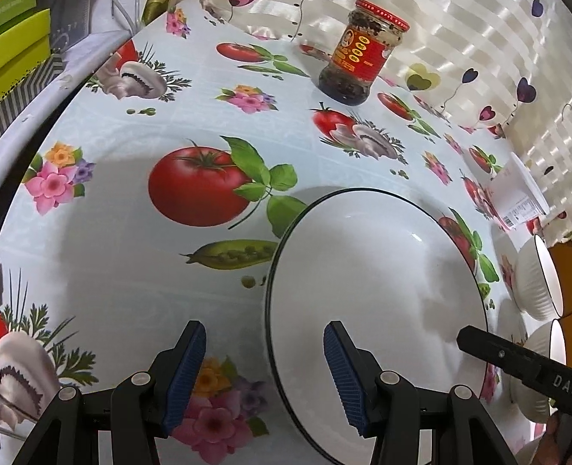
- I'm checking: the surface at (225,290) further than 20 cm from the camera? Answer yes or no.
- no
- Report the depth difference of the red-lidded jar near (359,58) with respect to the surface at (181,130). In centimeters, please. Use a full sentence.
- Subtracting the depth of the surface at (181,130) from that of the red-lidded jar near (359,58) gives 5.8 cm.
- How far is the surface at (225,290) from the red-lidded jar near (359,58) in centimeters? Reply in plain English.
- Straight-line distance, the surface at (225,290) to the red-lidded jar near (359,58): 27.7 cm.
